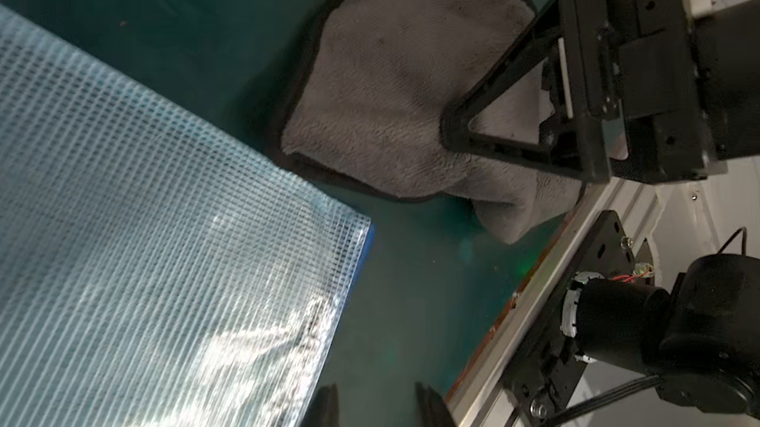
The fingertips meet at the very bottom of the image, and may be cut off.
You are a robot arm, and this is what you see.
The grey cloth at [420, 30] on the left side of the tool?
No.
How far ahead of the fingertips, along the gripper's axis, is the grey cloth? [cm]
16.1 cm.
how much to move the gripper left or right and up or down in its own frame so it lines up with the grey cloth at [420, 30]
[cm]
Right by 1.9 cm, up by 6.5 cm.
